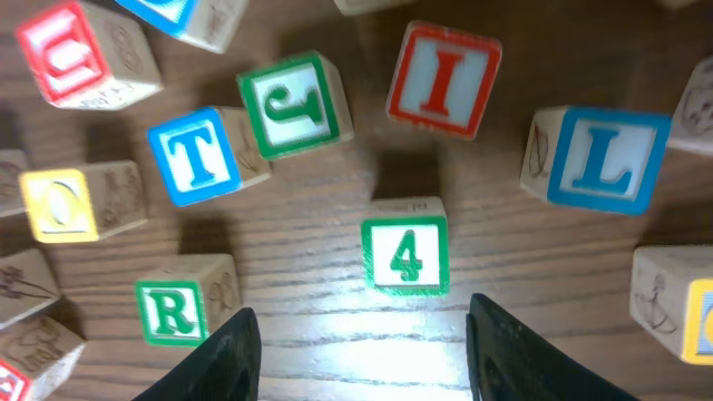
**Question:** If the photo is trimmed a little at a time from the bottom, which of the blue-lettered block at <595, 150> or the green block at <404, 227> gets cut off first?
**Answer:** the green block

**Question:** If a vertical line swept across the image from right to left, which would it hit last: the green block at <404, 227> or the blue-lettered block at <595, 150>?
**Answer:** the green block

**Question:** Looking through the camera, which side of the red-bordered cube at <449, 59> does the wooden block at <82, 43> not sit on, left or right?
**Answer:** right

**Question:** Someone directly in front of the camera, looking back at it, wants to face the blue-lettered block at <595, 150>. Should they turn right or left?
**Answer:** left

**Question:** Suppose the green block at <404, 227> got nudged directly away from the wooden block at <82, 43>. Would it move to the right or left in the image?
**Answer:** right

**Question:** If this photo were flipped upside down, would the red-bordered cube at <449, 59> appear below the green block at <404, 227>?
**Answer:** yes

